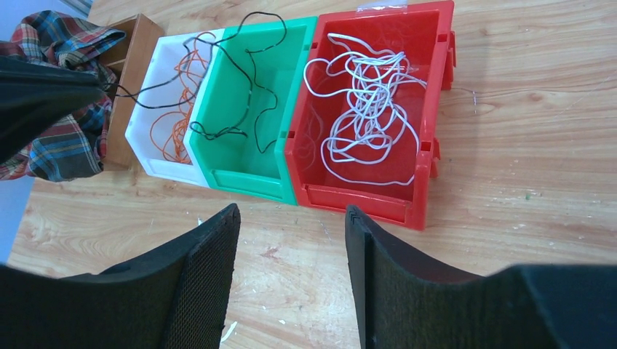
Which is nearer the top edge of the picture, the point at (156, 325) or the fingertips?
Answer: the fingertips
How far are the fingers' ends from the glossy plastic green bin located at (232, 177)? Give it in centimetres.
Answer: approx. 20.7 cm
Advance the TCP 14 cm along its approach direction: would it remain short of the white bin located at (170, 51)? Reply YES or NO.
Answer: YES
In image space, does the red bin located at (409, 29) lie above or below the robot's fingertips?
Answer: above
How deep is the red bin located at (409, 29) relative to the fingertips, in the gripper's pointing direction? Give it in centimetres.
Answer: approx. 19.0 cm
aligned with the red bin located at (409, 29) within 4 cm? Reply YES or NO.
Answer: NO
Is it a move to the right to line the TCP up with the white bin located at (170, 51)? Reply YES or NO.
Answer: NO
